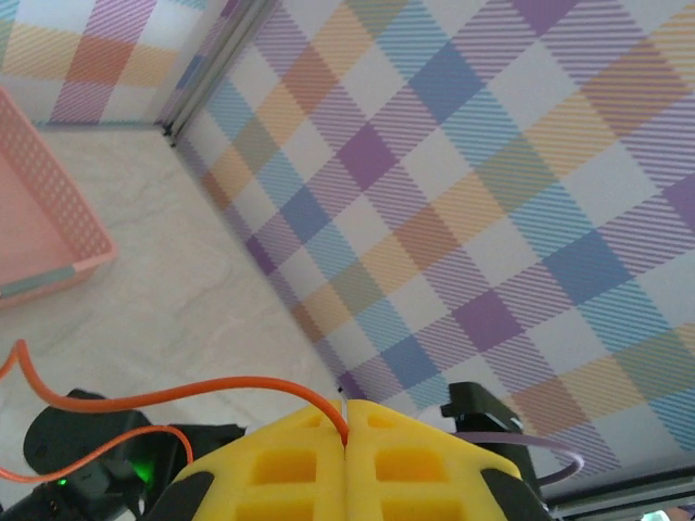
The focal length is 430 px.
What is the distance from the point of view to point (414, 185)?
72.3cm

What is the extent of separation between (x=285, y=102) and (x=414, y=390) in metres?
0.603

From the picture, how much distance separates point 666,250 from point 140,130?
907 millimetres

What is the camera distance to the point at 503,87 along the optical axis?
24.45 inches

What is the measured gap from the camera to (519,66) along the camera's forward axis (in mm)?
604

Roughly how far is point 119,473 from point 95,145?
0.618 m

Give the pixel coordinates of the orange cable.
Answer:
(217, 384)

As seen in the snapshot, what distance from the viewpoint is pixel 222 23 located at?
2.509 feet

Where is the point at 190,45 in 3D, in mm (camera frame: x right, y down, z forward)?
(-272, -392, 764)

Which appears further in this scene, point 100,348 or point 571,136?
point 571,136

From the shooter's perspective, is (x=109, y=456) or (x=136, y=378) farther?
(x=136, y=378)

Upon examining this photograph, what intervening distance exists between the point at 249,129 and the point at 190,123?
0.153 m

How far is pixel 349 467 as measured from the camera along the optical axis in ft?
0.211

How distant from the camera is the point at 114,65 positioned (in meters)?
0.696

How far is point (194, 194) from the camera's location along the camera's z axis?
32.97 inches

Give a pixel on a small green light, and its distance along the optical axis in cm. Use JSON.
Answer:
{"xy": [139, 472], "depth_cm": 30.9}

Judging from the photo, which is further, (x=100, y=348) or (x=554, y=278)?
(x=554, y=278)

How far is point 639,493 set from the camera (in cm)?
67.0

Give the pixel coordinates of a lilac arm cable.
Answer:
[548,445]

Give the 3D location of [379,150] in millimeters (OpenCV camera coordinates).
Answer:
(66, -193, 738)

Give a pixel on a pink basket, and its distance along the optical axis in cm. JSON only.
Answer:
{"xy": [49, 233], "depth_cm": 58.9}
